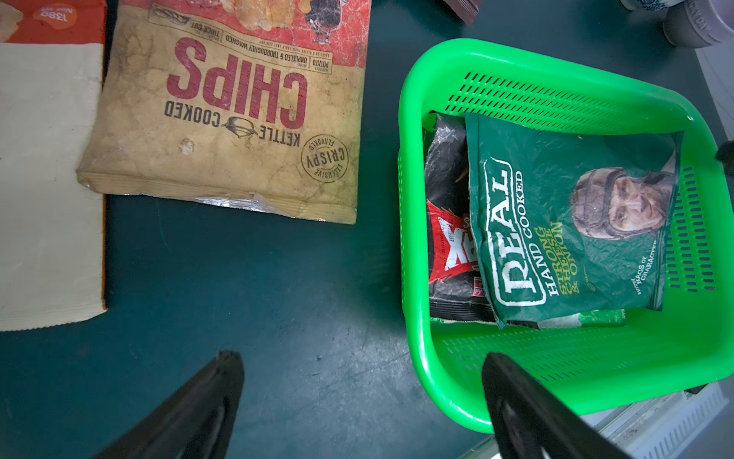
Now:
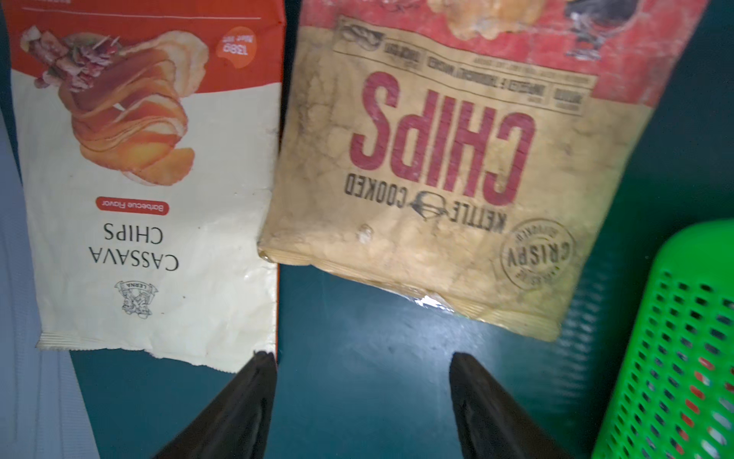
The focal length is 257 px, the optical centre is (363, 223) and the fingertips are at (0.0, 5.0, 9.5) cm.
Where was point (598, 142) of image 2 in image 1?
[342, 87]
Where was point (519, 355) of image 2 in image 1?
[338, 243]
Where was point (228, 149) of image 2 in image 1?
[40, 88]
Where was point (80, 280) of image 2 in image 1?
out of view
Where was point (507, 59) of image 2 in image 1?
[280, 42]
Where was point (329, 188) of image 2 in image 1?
[149, 111]
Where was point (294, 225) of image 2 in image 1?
[116, 143]
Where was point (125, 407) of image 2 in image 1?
out of view
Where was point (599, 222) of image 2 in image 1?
[357, 134]
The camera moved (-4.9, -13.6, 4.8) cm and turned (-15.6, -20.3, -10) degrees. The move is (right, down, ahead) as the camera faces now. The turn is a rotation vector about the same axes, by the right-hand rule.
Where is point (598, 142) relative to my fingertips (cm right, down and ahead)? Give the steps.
Same point in image 1: (342, 87)
Lens distortion: small, but non-square pixels can throw off triangulation
Depth by eye ≈ 14.9 cm
Right of the camera ≈ 13.6 cm
Down from the camera ≈ -4.4 cm
Offset = (right, down, depth) - fingertips = (13.6, -4.4, 14.9) - (0.0, 5.0, 9.5) = (13.6, -9.4, 5.4) cm
If I closed now, would that point be between the fingertips? no
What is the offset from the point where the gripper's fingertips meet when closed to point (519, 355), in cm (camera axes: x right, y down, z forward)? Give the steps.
Same point in image 1: (338, 243)
Lens distortion: small
Without the rotation = (338, 243) rotated by (15.6, 20.3, 10) degrees = (434, 175)
Parallax in y = 175 - 355 = -180 px
Pixels from centre = 175 - 223 = -48 px
Depth = (focal length × move down - pixels from centre × move ahead) / parallax = (257 × (-13.6) - (-48) × 4.8) / (-180) = (-3495.2 - (-230.4)) / (-180) = -3264.8 / (-180) = 18.1 cm
Right of the camera ≈ 11.0 cm
Down from the camera ≈ 8.8 cm
Offset = (right, down, depth) - fingertips = (11.0, 8.8, 18.1) - (0.0, 5.0, 9.5) = (11.0, 3.8, 8.6) cm
If I closed now, would that point be between the fingertips? no
